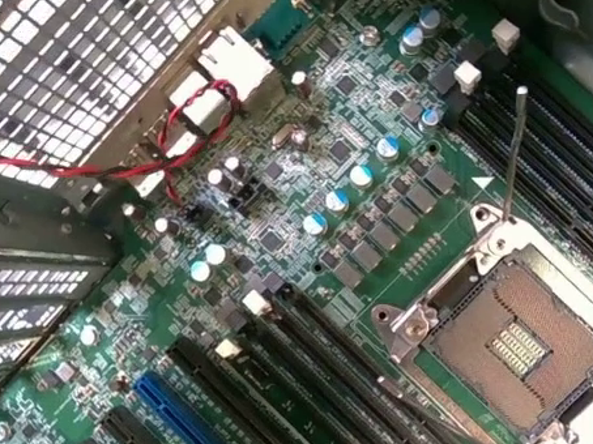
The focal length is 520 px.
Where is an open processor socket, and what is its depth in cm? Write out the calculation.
Pixel: (519, 341)
Edges: (482, 397), (590, 280)
Size in the image = sqrt((590 - 482)**2 + (397 - 280)**2) = 159 px
Actual size ~ 6.3 cm
Distance = focal length * actual size / size in the image = 520 * 6.3 / 159 = 20.6 cm
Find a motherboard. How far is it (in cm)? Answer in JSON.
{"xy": [336, 230], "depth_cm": 21.1}
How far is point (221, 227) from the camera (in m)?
0.215
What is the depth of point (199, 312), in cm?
21.6
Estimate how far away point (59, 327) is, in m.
0.226
